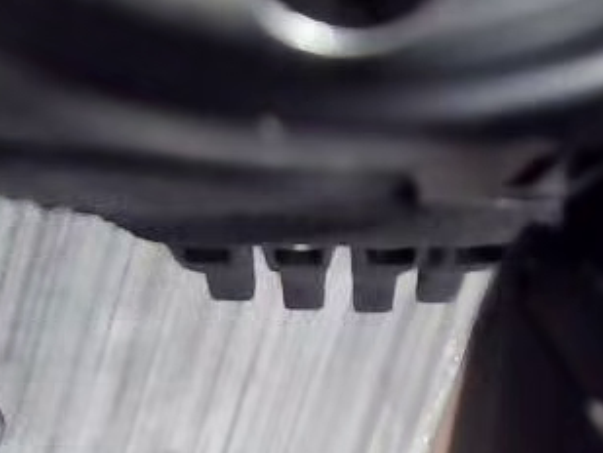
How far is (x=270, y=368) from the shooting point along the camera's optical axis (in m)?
0.816

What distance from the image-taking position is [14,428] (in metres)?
0.674

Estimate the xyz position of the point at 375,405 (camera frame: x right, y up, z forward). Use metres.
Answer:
(0.122, -0.293, 0.922)

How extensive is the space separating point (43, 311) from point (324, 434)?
1.480 feet

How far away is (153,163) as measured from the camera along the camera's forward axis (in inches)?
2.19

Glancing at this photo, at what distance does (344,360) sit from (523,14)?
0.858m

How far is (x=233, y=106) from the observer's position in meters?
0.051

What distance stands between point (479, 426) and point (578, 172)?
0.028m

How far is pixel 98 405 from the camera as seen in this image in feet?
2.342

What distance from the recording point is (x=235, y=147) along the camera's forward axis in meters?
0.053

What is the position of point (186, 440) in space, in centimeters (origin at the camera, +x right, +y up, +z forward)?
(-15.9, -29.2, 77.5)

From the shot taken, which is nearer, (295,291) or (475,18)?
(475,18)

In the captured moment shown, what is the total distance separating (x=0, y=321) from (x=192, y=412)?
0.260 meters

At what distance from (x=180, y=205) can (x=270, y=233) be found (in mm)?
17

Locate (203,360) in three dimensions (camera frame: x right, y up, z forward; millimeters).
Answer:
(-130, -178, 768)

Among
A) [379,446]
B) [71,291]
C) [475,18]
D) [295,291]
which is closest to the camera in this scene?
[475,18]

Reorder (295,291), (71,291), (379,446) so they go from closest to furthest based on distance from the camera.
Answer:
1. (295,291)
2. (71,291)
3. (379,446)

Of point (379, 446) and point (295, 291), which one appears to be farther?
point (379, 446)

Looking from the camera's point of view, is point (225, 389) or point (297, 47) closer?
point (297, 47)

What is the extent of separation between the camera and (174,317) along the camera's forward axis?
2.430 ft

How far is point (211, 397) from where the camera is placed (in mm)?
783

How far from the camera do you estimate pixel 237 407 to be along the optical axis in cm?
80.3
